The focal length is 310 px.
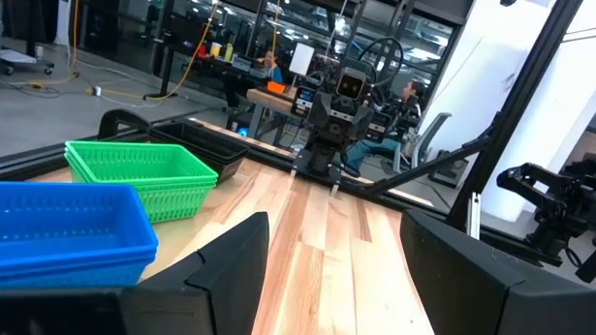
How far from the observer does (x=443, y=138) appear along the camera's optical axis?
16.061 ft

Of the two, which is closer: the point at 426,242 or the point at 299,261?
the point at 426,242

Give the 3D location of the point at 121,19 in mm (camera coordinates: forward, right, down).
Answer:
(4742, -2639, -2213)

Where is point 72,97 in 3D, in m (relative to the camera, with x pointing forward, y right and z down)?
(3.508, -2.498, -0.777)

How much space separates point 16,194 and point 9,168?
0.158 m

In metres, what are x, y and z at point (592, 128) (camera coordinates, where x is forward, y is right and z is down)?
(3.740, 3.623, -0.483)

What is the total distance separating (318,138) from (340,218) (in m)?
0.226

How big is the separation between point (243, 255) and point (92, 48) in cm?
604.2

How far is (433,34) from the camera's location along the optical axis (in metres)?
4.805

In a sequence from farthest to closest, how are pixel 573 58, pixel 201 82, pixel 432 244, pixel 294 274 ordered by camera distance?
pixel 201 82 → pixel 573 58 → pixel 294 274 → pixel 432 244

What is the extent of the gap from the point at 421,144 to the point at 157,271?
3197 millimetres

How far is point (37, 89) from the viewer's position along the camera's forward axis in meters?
3.383

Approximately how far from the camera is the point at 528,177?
0.813 m

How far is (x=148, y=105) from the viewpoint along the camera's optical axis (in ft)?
13.108

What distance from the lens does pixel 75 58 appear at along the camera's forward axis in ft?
15.540

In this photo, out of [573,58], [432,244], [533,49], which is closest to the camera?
[432,244]

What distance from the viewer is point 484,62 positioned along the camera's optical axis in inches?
179.73

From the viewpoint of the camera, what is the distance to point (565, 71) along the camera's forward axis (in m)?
3.619

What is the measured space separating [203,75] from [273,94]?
2812 mm

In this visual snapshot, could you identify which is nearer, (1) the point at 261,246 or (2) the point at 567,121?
(1) the point at 261,246

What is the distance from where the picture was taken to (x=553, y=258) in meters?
0.778

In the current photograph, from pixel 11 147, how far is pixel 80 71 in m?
2.801

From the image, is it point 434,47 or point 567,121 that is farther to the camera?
point 434,47
